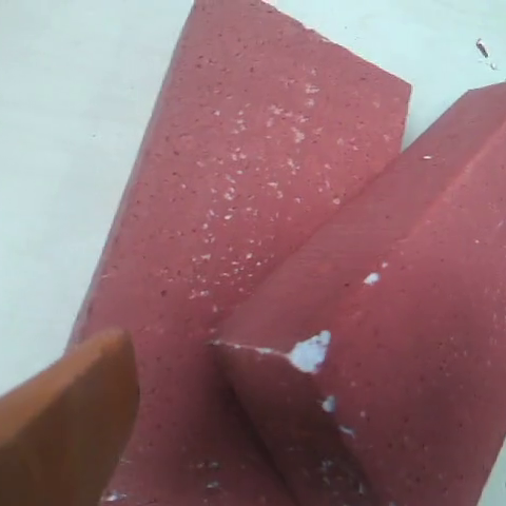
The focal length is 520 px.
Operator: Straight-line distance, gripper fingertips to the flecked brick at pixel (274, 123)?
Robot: 14.9 cm
